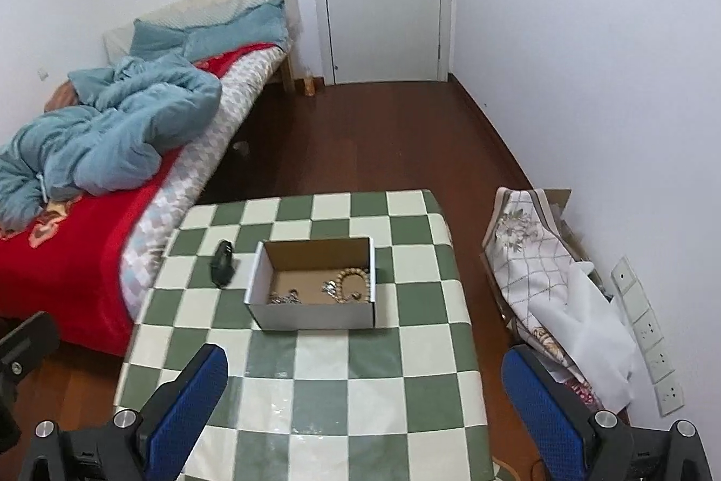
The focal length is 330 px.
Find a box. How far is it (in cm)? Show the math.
Pixel: (284, 266)
Endpoints: (308, 240), (311, 329)
Apparent size = sqrt((311 - 308)^2 + (329 - 240)^2) = 89 px
True size: about 14.1 cm
Depth = focal length * true size / apparent size = 330 * 14.1 / 89 = 52.3 cm
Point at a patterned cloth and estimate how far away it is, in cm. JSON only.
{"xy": [367, 418], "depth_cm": 39.6}
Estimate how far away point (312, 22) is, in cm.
191.5
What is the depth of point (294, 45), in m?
2.035
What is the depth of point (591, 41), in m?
0.677
